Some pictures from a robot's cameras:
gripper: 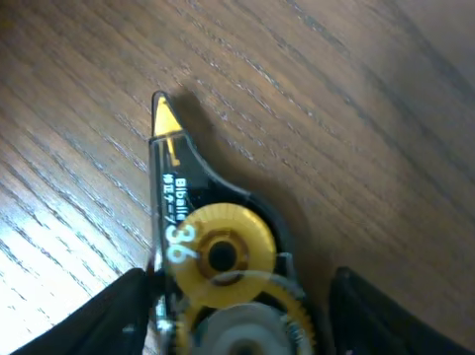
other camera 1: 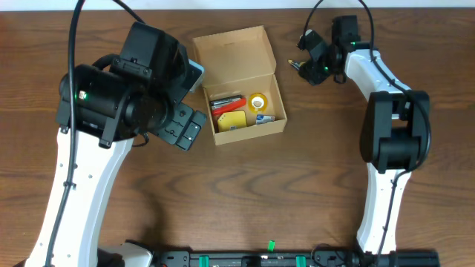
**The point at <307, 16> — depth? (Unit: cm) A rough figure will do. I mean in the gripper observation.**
11 centimetres

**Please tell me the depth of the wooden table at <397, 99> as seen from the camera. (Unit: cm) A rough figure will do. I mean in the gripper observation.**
11 centimetres

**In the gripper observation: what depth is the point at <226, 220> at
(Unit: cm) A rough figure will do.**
9 centimetres

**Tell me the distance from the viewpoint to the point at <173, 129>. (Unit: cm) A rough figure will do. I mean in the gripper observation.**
9 centimetres

